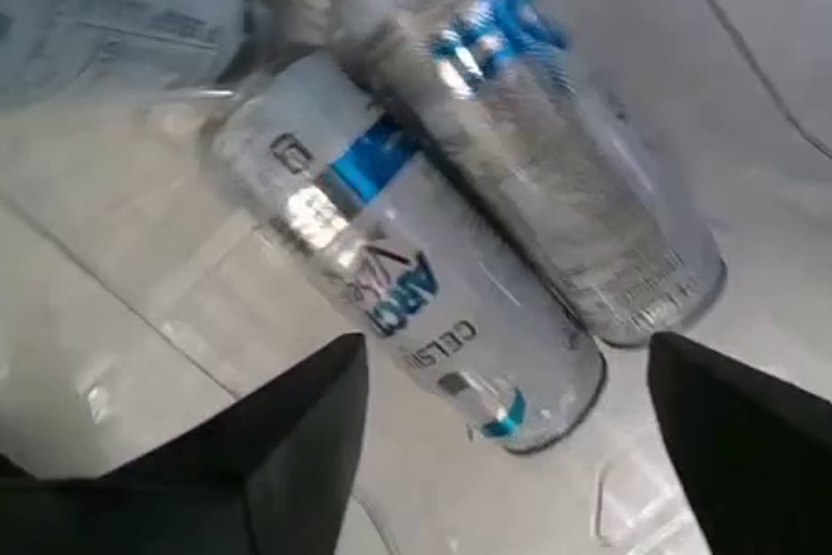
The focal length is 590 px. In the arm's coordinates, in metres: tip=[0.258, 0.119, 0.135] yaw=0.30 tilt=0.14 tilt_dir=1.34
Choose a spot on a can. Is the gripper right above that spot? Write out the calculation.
Can: pixel (402, 255)
Where the gripper would land: (476, 251)
Offset right in the image ≈ -0.023 m
Offset up in the image ≈ 0.001 m
Image right, in the arm's axes = (cos(yaw), sin(yaw)) = (cos(0.30), sin(0.30)) = (0.955, 0.296)
Image up, in the arm's axes = (-sin(yaw), cos(yaw)) = (-0.296, 0.955)
Move = offset right · image right + offset up · image up = -0.023 · (0.955, 0.296) + 0.001 · (-0.296, 0.955) = (-0.022, -0.006) m
Goal = tip + move = (0.258, 0.119) + (-0.022, -0.006) = (0.236, 0.113) m
Length of the move = √((-0.022)² + (-0.006)²) = 0.023 m
Lined up (within 0.02 m)? 0.023 ≥ 0.02, so no
